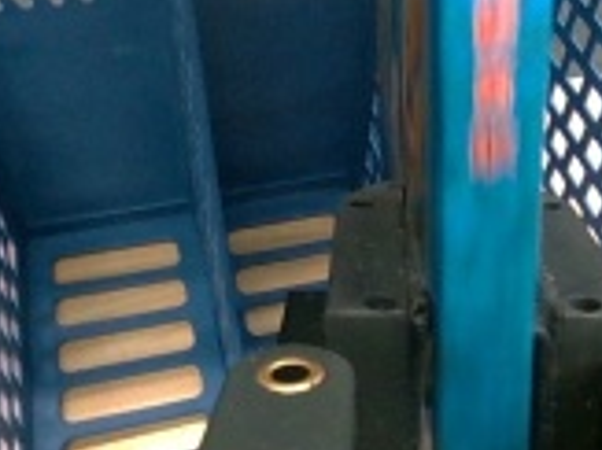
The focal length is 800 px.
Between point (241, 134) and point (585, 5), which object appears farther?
point (241, 134)

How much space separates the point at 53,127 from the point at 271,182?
0.113 m

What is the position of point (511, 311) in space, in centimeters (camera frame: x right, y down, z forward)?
(1.9, 0.8, 7.2)

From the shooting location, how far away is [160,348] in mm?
363

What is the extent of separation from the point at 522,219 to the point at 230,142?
0.320 metres

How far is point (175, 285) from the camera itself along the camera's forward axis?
0.382 metres

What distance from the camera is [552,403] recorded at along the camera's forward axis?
77mm

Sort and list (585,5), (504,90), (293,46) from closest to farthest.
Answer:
(504,90)
(585,5)
(293,46)

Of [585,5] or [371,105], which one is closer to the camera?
[585,5]

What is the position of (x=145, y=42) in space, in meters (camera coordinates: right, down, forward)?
(-0.061, -0.073, 0.326)

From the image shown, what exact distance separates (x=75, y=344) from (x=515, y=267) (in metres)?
0.319

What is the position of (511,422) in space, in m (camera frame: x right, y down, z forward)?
(0.020, 0.019, 0.075)

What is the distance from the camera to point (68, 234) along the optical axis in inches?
15.62

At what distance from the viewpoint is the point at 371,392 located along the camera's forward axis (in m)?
0.080

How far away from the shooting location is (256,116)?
37.3 centimetres

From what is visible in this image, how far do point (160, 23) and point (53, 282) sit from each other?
0.446 feet

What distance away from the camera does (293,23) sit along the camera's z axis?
1.102 ft

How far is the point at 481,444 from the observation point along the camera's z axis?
7.5 cm

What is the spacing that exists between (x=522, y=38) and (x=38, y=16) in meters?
0.274

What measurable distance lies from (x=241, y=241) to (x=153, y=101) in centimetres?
8.7

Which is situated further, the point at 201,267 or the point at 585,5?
the point at 201,267

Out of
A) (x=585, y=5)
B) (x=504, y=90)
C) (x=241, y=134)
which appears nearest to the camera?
(x=504, y=90)

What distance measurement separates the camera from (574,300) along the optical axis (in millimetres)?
79
